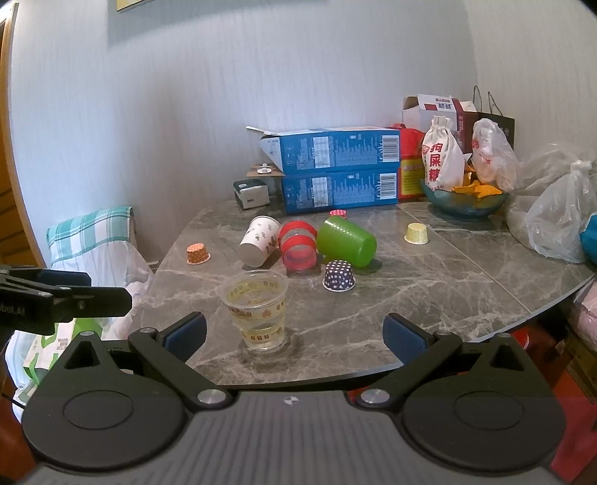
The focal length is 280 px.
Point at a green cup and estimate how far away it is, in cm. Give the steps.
Location: (340, 240)
Endpoints: (319, 229), (373, 256)
Size in pixels = √((373 − 319)² + (256 − 229)²) = 60 px
Real size ≈ 10.0 cm
Distance from the camera = focal length × real size / size in pixels = 280 × 10.0 / 60 = 46.7 cm
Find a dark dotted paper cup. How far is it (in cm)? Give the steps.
Location: (338, 278)
Endpoints: (338, 260), (338, 292)
Size in pixels = 292 − 260 = 32 px
Real size ≈ 4.8 cm
Distance from the camera = focal length × real size / size in pixels = 280 × 4.8 / 32 = 42.0 cm
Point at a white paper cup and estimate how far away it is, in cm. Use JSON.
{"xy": [260, 241], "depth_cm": 47.9}
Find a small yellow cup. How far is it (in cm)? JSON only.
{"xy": [417, 231], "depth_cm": 50.1}
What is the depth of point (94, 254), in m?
0.833
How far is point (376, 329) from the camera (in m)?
0.321
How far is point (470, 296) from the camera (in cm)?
34.2
